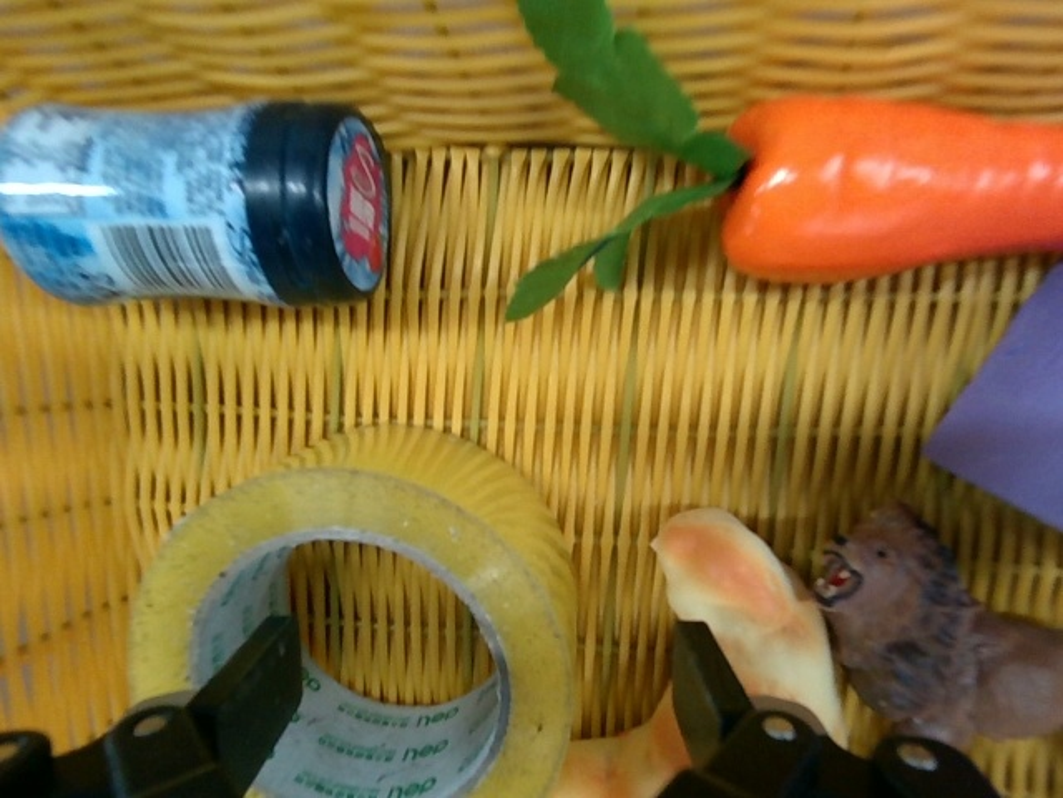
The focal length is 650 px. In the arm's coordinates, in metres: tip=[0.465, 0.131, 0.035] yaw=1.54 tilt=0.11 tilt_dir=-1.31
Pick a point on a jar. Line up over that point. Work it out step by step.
Jar: at (183, 203)
Spot straight below the gripper: (493, 635)
Gap right in the image ≈ -0.063 m
Gap up in the image ≈ 0.106 m
Image right, in the arm's axes = (cos(yaw), sin(yaw)) = (cos(1.54), sin(1.54)) = (0.031, 1.000)
Image up, in the arm's axes = (-sin(yaw), cos(yaw)) = (-1.000, 0.031)
Move = gap right × image right + gap up × image up = -0.063 × (0.031, 1.000) + 0.106 × (-1.000, 0.031) = (-0.108, -0.060) m
New position = tip + move = (0.465, 0.131) + (-0.108, -0.060) = (0.357, 0.071) m
Distance to move = √((-0.108)² + (-0.060)²) = 0.124 m
Lined up already (within 0.02 m)? 0.124 ≥ 0.02, so no
